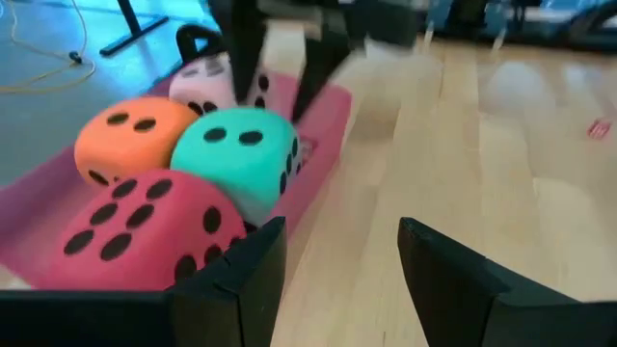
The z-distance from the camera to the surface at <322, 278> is 9.5in.
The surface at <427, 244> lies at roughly 3.3in from the camera.
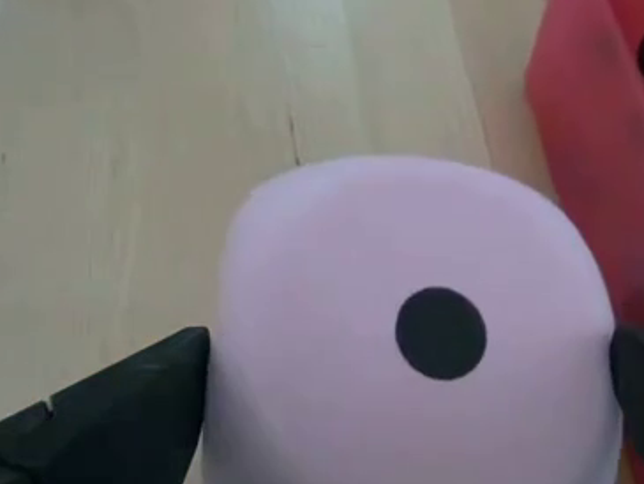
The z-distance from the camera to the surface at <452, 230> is 4.3in.
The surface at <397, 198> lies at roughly 4.4in from the camera.
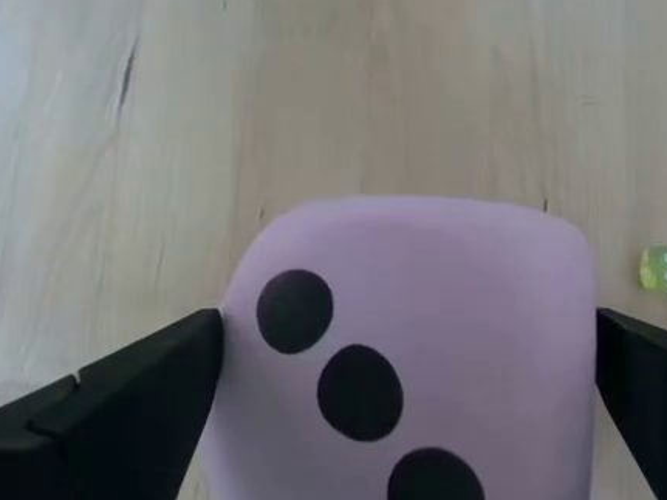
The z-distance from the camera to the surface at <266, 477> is 4.0in.
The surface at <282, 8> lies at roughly 7.5in from the camera.
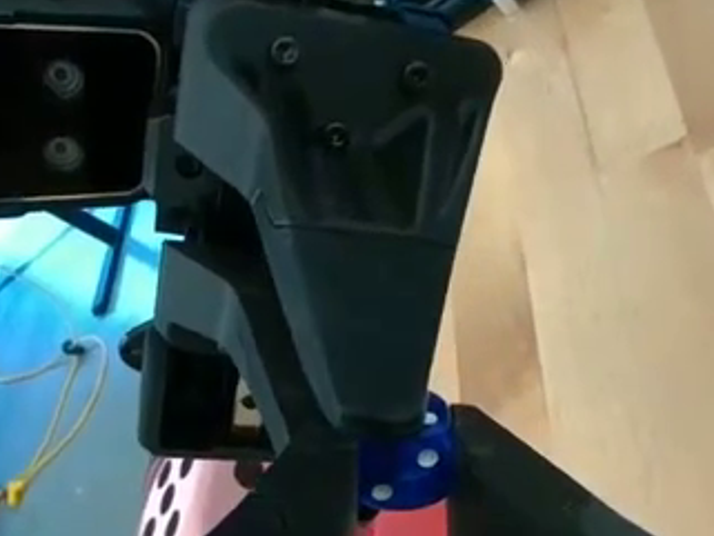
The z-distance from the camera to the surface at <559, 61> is 17.3in.
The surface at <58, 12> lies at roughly 6.2in from the camera.
